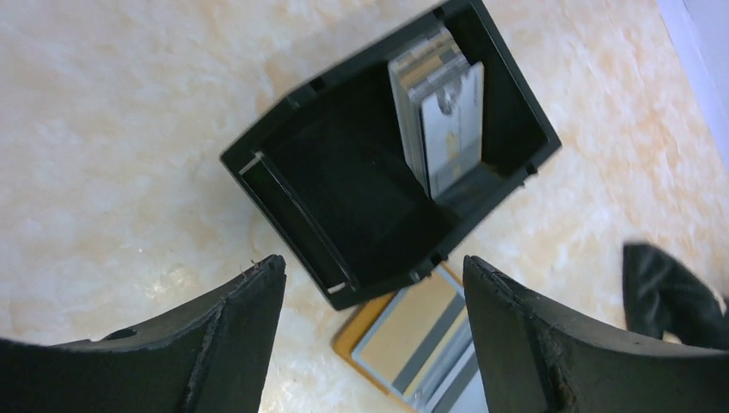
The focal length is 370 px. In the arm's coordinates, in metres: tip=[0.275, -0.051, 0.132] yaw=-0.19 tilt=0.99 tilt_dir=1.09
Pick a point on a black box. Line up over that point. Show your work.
Black box: at (315, 161)
Going straight down, the gripper lands at: (320, 247)
Error right in the picture ≈ 0.008 m
Error up in the picture ≈ 0.059 m
Picture right, in the arm's axes = (cos(yaw), sin(yaw)) = (cos(-0.19), sin(-0.19)) = (0.982, -0.189)
Picture up, in the arm's axes = (-sin(yaw), cos(yaw)) = (0.189, 0.982)
Move = error right × picture right + error up × picture up = 0.008 × (0.982, -0.189) + 0.059 × (0.189, 0.982) = (0.019, 0.056) m
Goal = tip + move = (0.275, -0.051) + (0.019, 0.056) = (0.294, 0.005) m
Length of the move = √(0.019² + 0.056²) = 0.059 m
Lined up before the move (within 0.02 m)? 0.059 ≥ 0.02, so no
